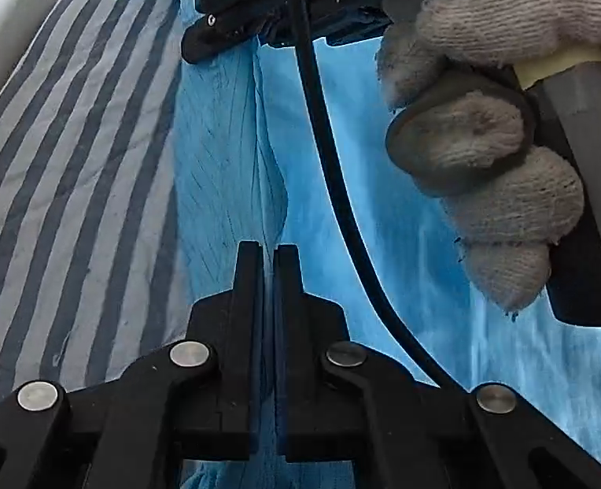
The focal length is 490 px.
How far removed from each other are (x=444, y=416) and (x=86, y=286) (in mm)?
196

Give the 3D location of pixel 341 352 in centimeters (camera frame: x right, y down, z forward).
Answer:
(0.7, 1.9, 8.6)

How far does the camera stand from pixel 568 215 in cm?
10.0

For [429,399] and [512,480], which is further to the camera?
[429,399]

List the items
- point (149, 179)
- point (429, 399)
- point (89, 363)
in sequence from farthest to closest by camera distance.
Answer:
point (149, 179), point (89, 363), point (429, 399)

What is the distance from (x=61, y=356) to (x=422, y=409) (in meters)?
0.186

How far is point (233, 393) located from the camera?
8.1cm

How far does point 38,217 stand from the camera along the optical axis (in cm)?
23.8

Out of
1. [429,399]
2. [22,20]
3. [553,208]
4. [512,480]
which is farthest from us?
[22,20]

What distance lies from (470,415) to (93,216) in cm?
22.3

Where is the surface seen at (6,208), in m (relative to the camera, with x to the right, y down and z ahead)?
(-0.162, -0.013, 0.237)

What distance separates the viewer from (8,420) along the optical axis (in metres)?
0.062

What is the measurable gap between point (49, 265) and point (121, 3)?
238mm

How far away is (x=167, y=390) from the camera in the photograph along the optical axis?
0.245ft

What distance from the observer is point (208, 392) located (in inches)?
3.18

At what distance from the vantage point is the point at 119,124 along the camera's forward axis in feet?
0.918

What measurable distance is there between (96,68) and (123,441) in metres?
0.304

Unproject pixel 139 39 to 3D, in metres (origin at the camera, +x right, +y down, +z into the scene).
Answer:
(-0.118, -0.147, 0.322)

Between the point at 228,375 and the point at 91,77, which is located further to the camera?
the point at 91,77

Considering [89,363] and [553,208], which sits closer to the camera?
[553,208]

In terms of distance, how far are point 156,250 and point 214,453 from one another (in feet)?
0.583

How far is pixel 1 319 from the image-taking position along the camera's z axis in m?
0.208

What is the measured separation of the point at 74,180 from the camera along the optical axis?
0.254 m
